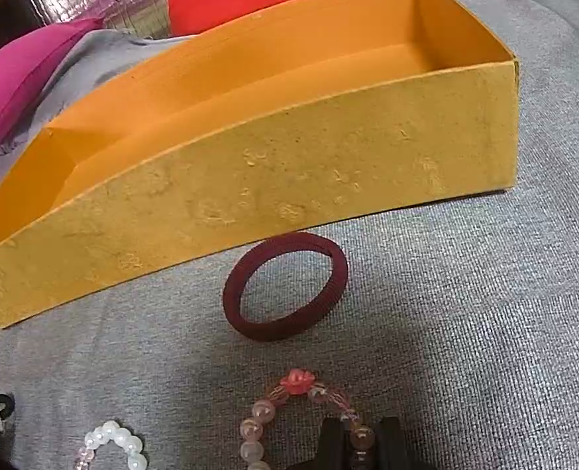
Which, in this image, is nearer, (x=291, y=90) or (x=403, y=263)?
(x=403, y=263)

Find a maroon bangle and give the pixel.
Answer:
[286,284]

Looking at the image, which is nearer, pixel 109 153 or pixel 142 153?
pixel 142 153

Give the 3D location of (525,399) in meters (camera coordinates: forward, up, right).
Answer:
(0.102, -0.048, 0.072)

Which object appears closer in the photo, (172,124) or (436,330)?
(436,330)

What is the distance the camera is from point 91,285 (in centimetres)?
21.7

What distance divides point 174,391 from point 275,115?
113mm

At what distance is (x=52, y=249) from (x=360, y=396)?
0.174 m

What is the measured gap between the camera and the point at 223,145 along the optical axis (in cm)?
15.2

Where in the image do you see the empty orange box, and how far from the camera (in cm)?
(284,167), 15.9 cm

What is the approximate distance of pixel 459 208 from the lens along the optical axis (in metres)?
0.164

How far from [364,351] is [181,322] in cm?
8.5

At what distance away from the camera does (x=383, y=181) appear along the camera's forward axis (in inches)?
6.37

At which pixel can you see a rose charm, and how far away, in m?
(298, 381), 0.131 m

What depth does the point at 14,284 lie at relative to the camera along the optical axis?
216 mm

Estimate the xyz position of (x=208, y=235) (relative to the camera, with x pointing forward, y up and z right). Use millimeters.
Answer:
(188, 0, -38)

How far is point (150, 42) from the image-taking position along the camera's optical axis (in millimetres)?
635

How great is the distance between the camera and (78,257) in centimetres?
19.8

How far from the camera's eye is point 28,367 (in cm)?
21.0

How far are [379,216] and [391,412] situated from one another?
3.47 inches
